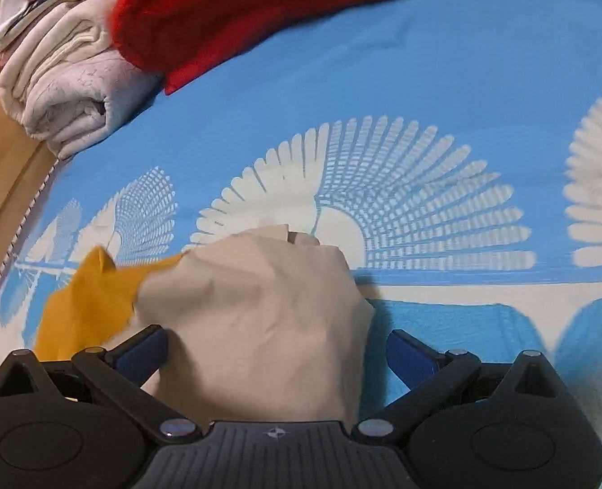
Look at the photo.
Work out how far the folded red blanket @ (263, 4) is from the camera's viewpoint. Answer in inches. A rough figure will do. 16
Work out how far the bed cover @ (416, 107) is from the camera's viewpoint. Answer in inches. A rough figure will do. 9
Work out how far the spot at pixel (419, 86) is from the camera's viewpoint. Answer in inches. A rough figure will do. 9
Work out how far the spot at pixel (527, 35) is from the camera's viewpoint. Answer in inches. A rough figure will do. 8
